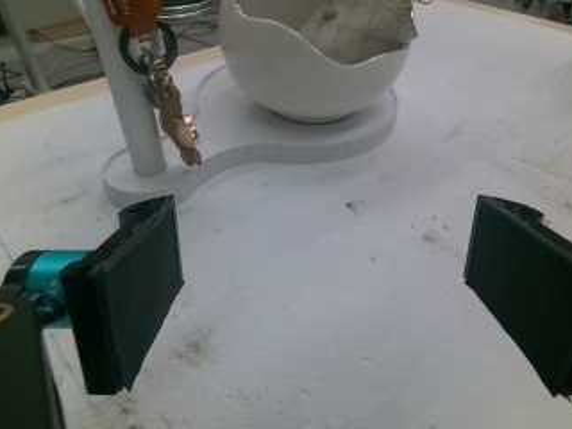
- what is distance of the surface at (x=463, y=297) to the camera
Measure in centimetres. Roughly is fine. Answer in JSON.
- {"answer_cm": 20}
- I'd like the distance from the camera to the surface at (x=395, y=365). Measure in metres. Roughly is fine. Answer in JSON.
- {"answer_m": 0.17}
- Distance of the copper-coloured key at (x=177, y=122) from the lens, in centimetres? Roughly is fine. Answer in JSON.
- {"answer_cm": 22}
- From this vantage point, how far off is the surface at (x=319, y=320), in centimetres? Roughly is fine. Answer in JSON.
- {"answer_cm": 18}
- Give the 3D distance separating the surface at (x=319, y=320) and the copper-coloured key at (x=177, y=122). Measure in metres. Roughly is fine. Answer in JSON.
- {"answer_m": 0.13}
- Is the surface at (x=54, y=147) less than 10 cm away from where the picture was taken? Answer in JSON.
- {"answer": false}
